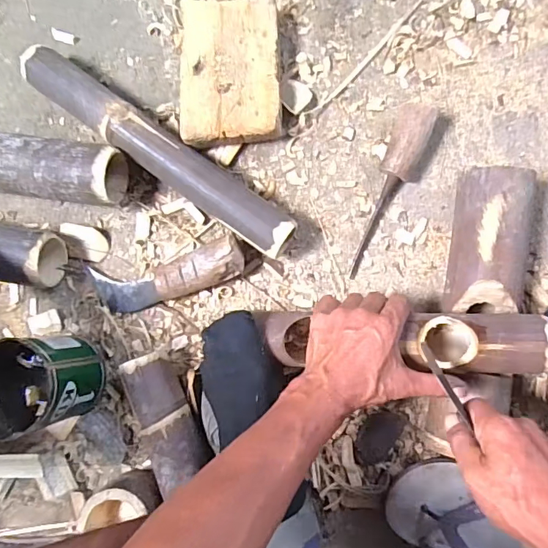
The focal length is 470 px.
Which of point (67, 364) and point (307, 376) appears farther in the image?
point (67, 364)

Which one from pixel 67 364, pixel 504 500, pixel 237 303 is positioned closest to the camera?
pixel 504 500

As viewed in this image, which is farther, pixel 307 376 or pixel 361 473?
pixel 361 473

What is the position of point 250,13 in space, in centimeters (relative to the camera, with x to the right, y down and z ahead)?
(-2.7, -29.6, 53.1)

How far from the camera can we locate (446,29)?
543 millimetres

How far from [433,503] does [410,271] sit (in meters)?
0.26

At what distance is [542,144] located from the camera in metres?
0.53

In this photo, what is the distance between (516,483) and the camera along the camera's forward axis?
338 millimetres

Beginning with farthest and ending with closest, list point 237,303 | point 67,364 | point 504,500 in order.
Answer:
1. point 237,303
2. point 67,364
3. point 504,500

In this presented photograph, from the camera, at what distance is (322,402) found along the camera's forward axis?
411mm

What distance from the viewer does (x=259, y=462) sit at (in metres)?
0.35

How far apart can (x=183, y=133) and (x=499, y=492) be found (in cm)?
45.7

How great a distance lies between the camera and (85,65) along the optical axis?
0.59 m

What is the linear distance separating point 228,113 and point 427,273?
29.3 cm

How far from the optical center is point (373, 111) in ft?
1.81

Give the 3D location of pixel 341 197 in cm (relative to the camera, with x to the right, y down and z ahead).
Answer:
(8.0, -9.1, 55.5)

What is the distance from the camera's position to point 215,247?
1.728ft

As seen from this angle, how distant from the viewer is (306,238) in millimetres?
561

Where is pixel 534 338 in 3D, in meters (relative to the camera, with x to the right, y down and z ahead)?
(0.245, 0.061, 0.437)

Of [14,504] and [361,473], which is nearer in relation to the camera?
[361,473]

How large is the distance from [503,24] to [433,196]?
0.678ft

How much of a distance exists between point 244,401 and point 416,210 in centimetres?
29.2

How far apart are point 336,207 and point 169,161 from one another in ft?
0.66
